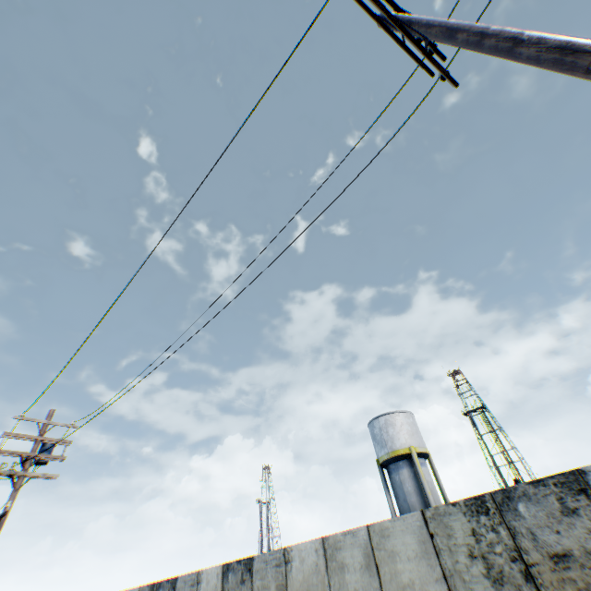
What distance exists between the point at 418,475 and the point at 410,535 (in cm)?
1995

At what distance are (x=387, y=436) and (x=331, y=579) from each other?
20194 mm

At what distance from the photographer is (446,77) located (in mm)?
4652

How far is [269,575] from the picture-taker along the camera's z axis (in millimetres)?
6898

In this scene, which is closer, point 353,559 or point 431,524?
point 431,524

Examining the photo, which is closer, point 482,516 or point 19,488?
point 482,516

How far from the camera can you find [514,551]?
4.28 metres

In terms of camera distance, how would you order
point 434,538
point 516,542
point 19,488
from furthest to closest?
point 19,488 → point 434,538 → point 516,542

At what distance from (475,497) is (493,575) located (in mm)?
950

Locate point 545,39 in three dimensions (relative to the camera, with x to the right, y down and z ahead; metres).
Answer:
(1.97, -2.02, 2.33)

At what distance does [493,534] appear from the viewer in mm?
4516

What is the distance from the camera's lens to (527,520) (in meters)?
4.32

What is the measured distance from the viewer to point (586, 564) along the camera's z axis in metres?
3.78

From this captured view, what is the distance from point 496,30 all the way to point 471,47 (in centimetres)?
30

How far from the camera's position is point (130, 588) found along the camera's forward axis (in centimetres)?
1055

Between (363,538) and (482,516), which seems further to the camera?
(363,538)

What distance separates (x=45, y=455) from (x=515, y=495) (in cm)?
1581

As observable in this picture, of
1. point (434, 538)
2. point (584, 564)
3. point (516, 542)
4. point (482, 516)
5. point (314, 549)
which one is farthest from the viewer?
point (314, 549)

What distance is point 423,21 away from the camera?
12.8 ft

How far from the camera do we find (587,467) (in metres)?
4.13

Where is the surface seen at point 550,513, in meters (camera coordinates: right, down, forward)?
(3.62, 3.10, 4.19)

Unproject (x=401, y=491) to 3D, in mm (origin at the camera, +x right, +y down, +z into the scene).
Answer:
(7855, 14578, 21953)

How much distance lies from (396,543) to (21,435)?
14.4m
